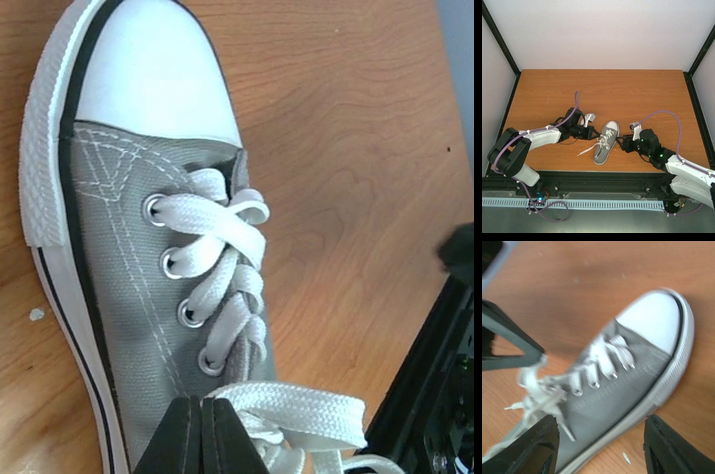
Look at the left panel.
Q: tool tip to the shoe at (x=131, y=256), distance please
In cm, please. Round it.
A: 5
